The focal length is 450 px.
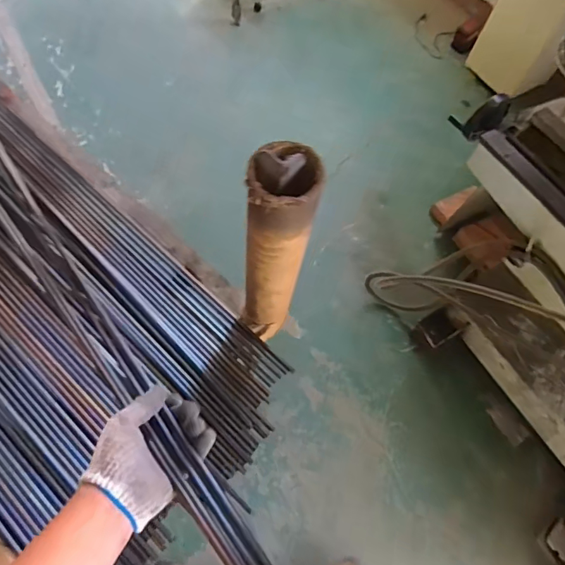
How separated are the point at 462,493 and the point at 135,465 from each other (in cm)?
122.1

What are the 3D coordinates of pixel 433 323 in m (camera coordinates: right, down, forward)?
(0.511, 0.137, 1.548)

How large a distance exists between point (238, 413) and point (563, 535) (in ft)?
3.598

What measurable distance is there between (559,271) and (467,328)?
0.354 meters

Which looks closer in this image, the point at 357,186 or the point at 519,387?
the point at 519,387

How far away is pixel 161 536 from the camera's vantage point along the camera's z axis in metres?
0.739

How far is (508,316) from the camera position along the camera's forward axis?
4.591ft

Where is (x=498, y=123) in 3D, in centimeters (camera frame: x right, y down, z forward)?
(62.2, -46.0, 129.8)

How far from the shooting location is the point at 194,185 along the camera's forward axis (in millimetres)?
1825

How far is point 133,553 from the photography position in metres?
0.712

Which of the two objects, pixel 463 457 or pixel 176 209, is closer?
pixel 463 457

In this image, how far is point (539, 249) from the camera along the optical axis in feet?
4.034

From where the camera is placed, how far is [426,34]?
2436 mm

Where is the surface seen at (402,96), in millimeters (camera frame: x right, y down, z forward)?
(606, -940, 2249)

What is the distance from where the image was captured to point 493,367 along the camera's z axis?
57.47 inches

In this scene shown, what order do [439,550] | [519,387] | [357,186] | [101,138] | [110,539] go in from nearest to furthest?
[110,539], [439,550], [519,387], [101,138], [357,186]

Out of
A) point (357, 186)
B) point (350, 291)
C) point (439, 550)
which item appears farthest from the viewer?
point (357, 186)

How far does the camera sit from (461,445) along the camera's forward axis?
1.431 metres

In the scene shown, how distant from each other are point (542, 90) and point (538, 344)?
5.180 ft

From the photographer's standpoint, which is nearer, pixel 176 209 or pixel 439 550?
pixel 439 550

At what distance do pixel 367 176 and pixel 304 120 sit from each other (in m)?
0.422

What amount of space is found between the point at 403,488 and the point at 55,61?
2.232 metres

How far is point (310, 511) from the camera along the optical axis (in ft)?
4.277
